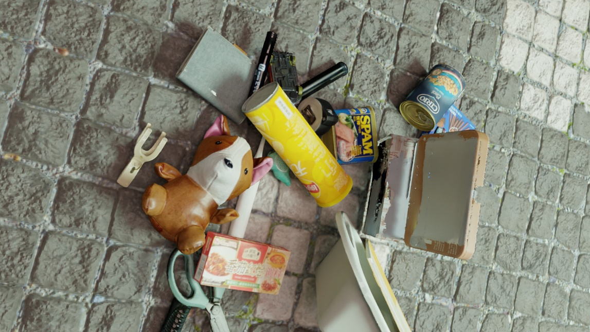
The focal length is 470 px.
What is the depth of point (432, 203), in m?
0.69
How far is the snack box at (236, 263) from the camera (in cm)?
74.2
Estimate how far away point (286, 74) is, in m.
0.77
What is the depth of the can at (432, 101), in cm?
89.0
